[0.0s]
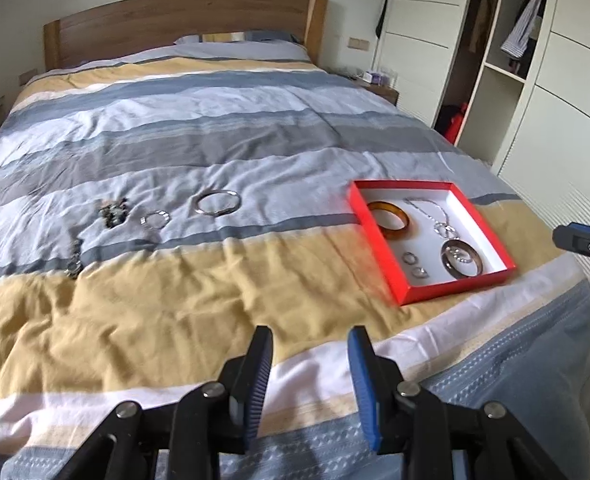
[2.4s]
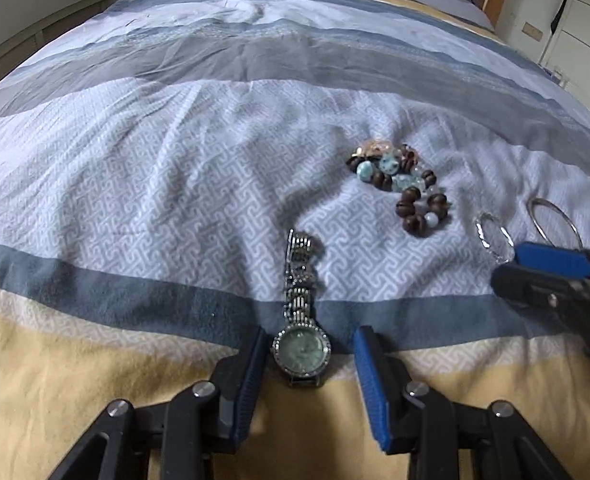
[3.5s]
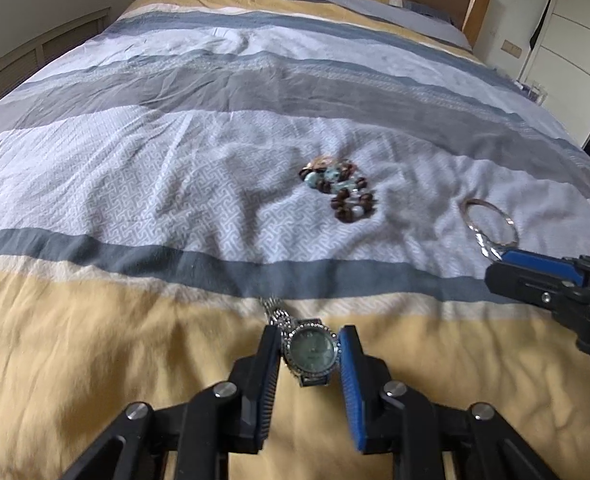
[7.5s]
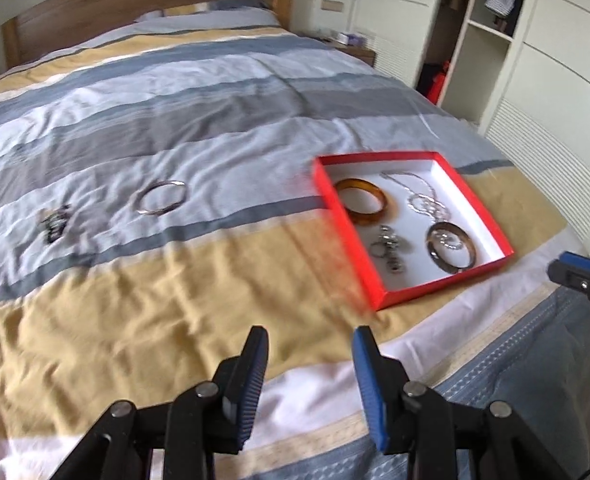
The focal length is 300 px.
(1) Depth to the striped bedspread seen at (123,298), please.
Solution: The camera sees the striped bedspread seen at (123,298) at a depth of 25.0 centimetres.
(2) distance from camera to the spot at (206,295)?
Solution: The spot at (206,295) lies at roughly 26.1 centimetres from the camera.
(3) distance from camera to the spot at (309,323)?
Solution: The camera sees the spot at (309,323) at a depth of 25.2 centimetres.
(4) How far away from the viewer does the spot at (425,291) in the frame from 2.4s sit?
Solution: The spot at (425,291) in the frame from 2.4s sits 11.9 centimetres from the camera.
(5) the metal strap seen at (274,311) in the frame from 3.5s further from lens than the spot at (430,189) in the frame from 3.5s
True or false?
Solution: false
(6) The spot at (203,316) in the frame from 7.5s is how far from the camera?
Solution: From the lens, the spot at (203,316) in the frame from 7.5s is about 24.8 centimetres away.
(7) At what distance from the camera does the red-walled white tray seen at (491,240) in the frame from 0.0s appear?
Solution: The estimated depth of the red-walled white tray seen at (491,240) in the frame from 0.0s from the camera is 39.2 centimetres.
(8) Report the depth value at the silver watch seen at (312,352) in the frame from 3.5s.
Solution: The scene depth at the silver watch seen at (312,352) in the frame from 3.5s is 11.1 centimetres.
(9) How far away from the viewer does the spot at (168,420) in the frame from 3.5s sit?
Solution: The range from the camera to the spot at (168,420) in the frame from 3.5s is 6.8 centimetres.
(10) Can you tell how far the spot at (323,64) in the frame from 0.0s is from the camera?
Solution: From where the picture was taken, the spot at (323,64) in the frame from 0.0s is about 187.6 centimetres away.
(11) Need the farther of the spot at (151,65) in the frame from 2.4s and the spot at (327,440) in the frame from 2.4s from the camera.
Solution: Comparing the spot at (151,65) in the frame from 2.4s with the spot at (327,440) in the frame from 2.4s, the object at greater depth is the spot at (151,65) in the frame from 2.4s.
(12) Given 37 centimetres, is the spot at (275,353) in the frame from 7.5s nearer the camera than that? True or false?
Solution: true
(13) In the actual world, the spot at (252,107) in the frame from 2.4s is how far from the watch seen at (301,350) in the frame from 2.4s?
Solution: A string stretched from the spot at (252,107) in the frame from 2.4s to the watch seen at (301,350) in the frame from 2.4s would measure 16.3 centimetres.
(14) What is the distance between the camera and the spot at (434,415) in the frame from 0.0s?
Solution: The spot at (434,415) in the frame from 0.0s lies at roughly 5.9 centimetres from the camera.
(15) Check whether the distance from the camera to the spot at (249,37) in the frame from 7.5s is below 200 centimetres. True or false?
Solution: true
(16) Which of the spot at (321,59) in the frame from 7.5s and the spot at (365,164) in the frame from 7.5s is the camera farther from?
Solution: Looking at the spot at (321,59) in the frame from 7.5s and the spot at (365,164) in the frame from 7.5s, the one further back is the spot at (321,59) in the frame from 7.5s.
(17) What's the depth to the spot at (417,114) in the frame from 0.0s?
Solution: Measured from the camera, the spot at (417,114) in the frame from 0.0s is 165.2 centimetres away.
